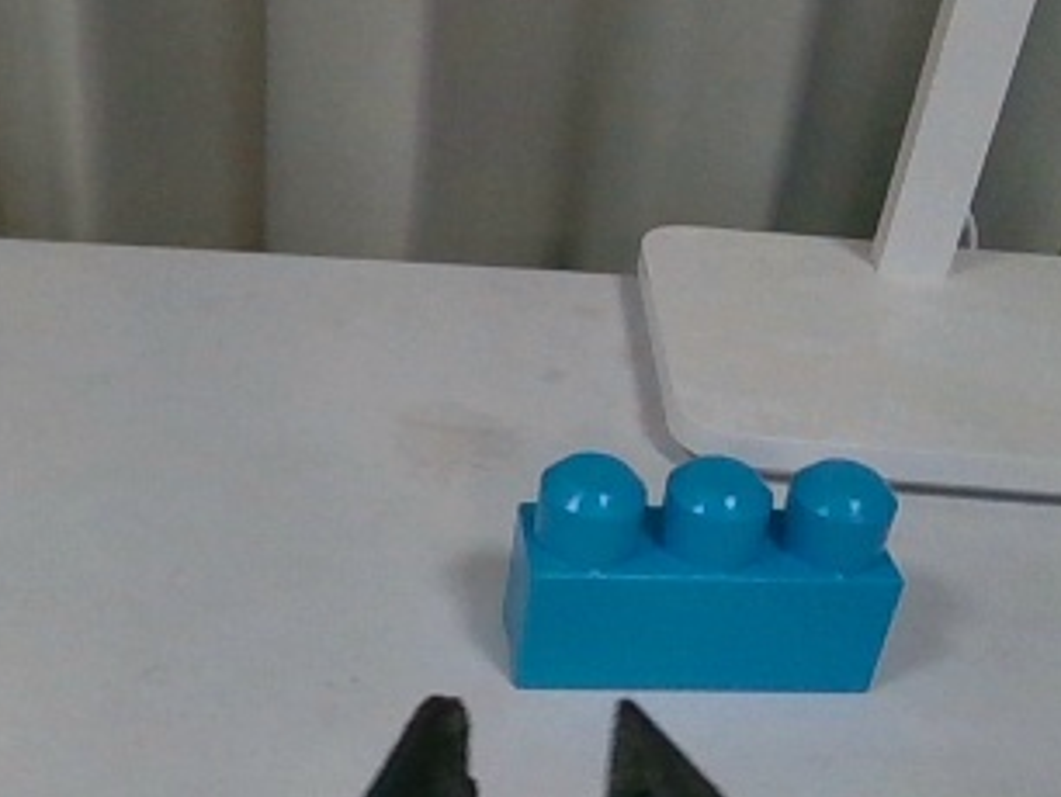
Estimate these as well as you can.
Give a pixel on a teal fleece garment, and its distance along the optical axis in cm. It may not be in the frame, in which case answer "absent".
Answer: absent
Guess the length of the blue brick near [709, 576]. It may not be in the frame, in which case answer "absent".
Answer: 10.0 centimeters
